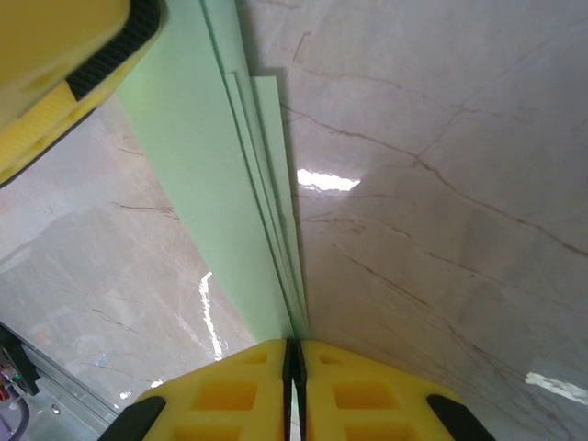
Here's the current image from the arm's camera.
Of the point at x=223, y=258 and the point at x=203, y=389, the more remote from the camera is the point at x=223, y=258.
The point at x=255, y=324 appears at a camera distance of 9.7 centimetres.
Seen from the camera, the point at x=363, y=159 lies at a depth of 6.0 centimetres.
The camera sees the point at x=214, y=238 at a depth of 8.9 centimetres.
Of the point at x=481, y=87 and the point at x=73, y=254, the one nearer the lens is the point at x=481, y=87.
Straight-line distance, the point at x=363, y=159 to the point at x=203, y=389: 5.1 centimetres.
